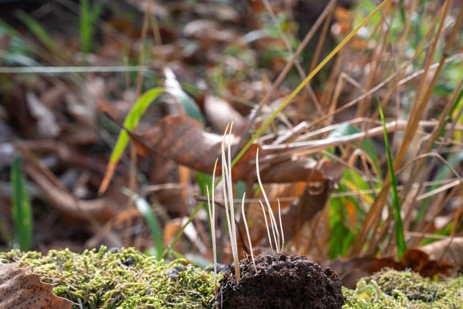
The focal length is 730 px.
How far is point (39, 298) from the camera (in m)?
0.255
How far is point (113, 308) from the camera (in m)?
0.270
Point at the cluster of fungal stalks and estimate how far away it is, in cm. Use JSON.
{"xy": [230, 210], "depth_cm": 25.8}
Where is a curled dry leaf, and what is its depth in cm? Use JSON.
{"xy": [207, 150], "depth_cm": 36.5}
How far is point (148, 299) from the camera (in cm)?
27.2
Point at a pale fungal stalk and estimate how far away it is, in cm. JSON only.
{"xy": [229, 204], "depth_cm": 27.0}
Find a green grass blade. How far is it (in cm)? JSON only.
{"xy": [393, 189], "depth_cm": 34.7}
